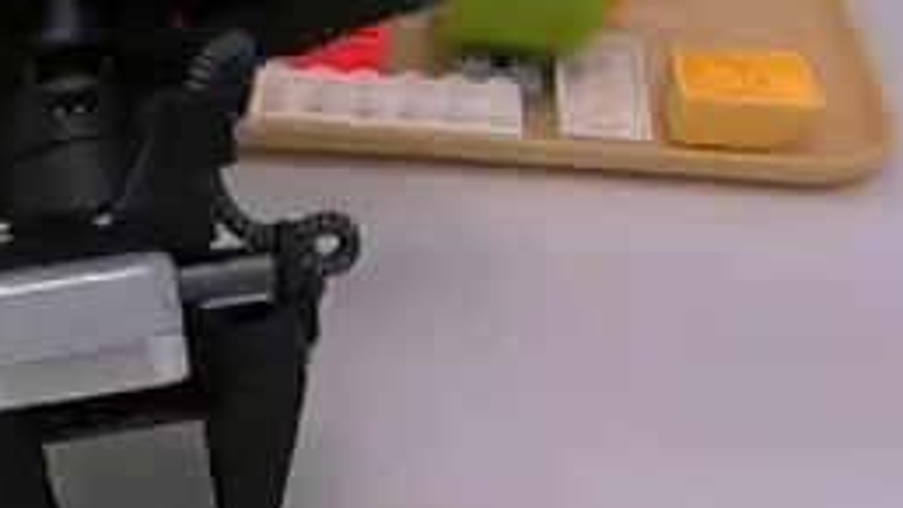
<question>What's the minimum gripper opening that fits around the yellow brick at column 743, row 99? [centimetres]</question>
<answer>5.3 centimetres</answer>
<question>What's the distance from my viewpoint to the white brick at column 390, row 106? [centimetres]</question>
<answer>48.5 centimetres</answer>
